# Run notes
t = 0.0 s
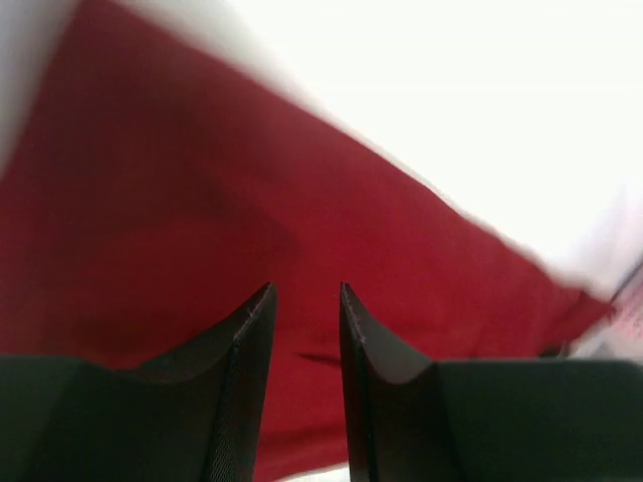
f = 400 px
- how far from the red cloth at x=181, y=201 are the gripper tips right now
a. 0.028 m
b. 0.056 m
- b
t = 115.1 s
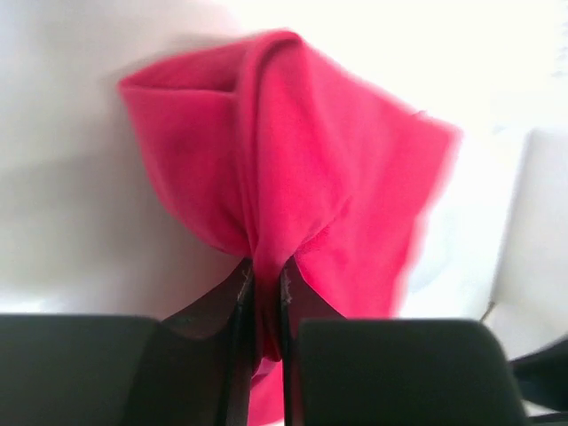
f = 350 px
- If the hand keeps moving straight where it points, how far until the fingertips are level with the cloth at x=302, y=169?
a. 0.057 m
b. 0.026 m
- b
